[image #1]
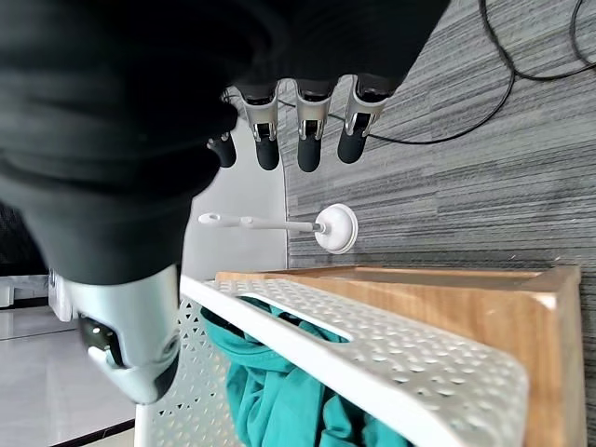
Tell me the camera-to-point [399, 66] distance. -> 8 centimetres
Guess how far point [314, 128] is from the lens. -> 16 centimetres
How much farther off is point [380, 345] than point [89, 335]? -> 7 centimetres
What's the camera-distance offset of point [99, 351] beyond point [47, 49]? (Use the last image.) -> 3 centimetres
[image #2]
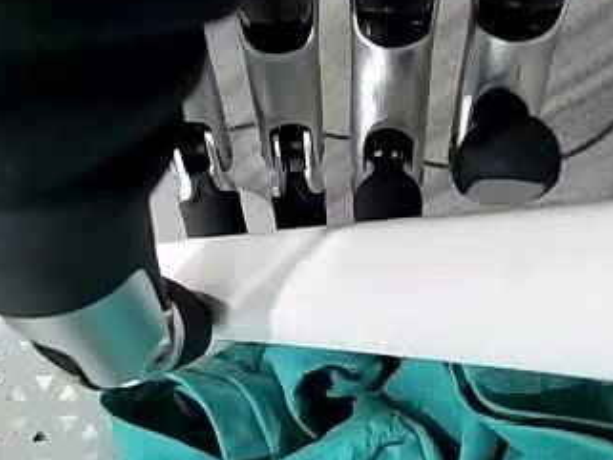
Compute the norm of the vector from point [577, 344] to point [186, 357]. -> 6 centimetres
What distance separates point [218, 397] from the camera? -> 19 centimetres
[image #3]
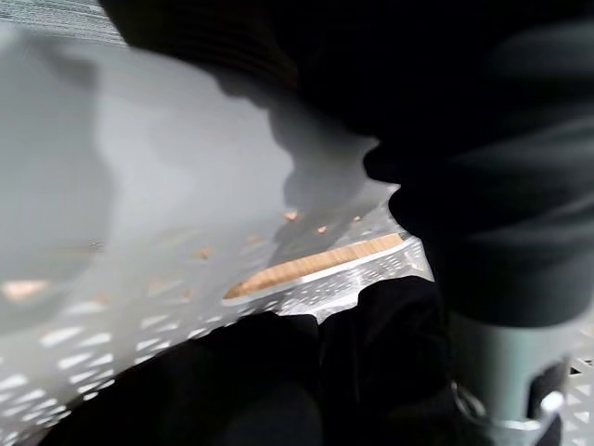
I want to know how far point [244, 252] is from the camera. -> 8 centimetres
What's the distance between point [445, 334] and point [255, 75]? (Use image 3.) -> 8 centimetres
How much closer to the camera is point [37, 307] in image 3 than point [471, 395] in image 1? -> 5 centimetres
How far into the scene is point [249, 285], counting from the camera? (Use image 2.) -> 10 centimetres
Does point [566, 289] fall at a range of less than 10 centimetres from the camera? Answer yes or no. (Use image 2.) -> Yes
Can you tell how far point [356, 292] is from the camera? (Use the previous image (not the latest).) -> 9 centimetres
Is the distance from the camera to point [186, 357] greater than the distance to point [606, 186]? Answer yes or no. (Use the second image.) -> No
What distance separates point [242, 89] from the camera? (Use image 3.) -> 6 centimetres
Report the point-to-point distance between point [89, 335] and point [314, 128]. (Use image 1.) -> 14 centimetres
